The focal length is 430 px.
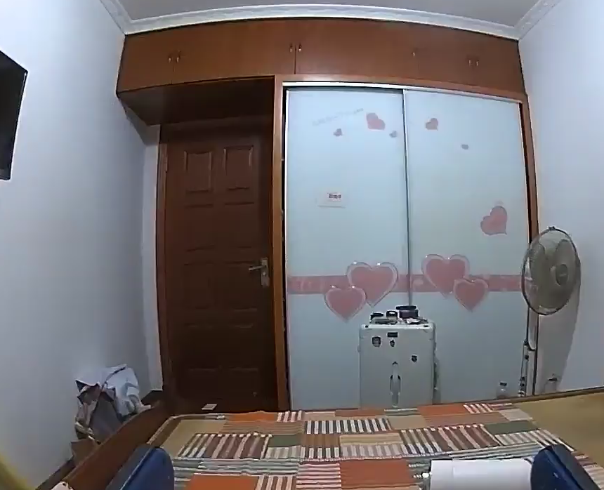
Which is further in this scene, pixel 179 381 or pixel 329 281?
pixel 179 381

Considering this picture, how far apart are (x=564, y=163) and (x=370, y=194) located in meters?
1.110

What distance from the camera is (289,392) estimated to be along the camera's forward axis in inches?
91.21

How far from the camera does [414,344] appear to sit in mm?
1933

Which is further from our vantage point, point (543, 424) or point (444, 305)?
point (444, 305)

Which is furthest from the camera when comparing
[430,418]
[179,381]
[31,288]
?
[179,381]

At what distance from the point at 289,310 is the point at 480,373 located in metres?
1.168

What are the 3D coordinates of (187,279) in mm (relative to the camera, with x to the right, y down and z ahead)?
(-805, 219, 2971)

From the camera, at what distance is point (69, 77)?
5.973 ft

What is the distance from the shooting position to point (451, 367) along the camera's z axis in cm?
228.8

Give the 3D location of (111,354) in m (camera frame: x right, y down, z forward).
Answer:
(-1.134, 0.593, 2.303)

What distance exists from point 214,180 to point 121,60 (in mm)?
1106

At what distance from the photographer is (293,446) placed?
1.173 meters

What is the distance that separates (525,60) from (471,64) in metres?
0.385

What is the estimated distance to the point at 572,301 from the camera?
1.936 m

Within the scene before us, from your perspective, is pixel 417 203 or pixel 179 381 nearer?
pixel 417 203

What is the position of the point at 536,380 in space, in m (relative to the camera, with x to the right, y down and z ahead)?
(1.365, 0.754, 2.162)

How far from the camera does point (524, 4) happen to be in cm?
210.9

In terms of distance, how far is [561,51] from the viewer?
1.929 meters

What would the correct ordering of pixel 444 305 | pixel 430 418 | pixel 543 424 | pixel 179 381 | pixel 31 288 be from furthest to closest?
pixel 179 381
pixel 444 305
pixel 31 288
pixel 430 418
pixel 543 424

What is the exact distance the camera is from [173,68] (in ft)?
8.021

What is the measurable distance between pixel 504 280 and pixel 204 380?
211.3 cm

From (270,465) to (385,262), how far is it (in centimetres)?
152.0
